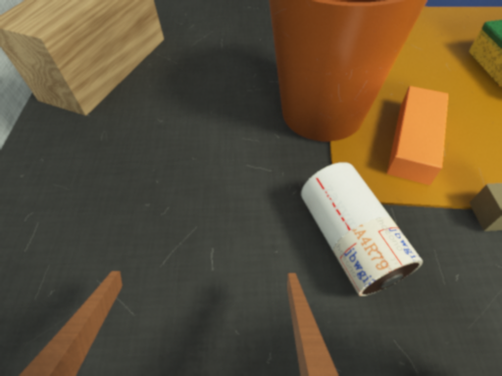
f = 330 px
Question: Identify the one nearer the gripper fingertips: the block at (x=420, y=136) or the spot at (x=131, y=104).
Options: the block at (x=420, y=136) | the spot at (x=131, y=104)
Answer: the block at (x=420, y=136)

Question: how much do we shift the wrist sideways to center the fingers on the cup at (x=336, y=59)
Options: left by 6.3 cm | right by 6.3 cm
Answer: right by 6.3 cm

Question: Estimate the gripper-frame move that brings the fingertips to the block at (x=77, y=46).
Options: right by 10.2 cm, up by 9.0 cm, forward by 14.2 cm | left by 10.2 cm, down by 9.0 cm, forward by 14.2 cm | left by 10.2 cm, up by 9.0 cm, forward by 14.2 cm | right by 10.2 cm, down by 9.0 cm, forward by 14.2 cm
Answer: left by 10.2 cm, up by 9.0 cm, forward by 14.2 cm

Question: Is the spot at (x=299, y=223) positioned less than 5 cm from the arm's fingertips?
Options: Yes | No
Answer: No

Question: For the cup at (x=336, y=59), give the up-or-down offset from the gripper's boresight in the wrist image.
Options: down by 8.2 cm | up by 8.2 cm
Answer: up by 8.2 cm

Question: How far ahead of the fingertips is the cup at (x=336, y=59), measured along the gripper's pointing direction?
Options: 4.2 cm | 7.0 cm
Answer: 7.0 cm

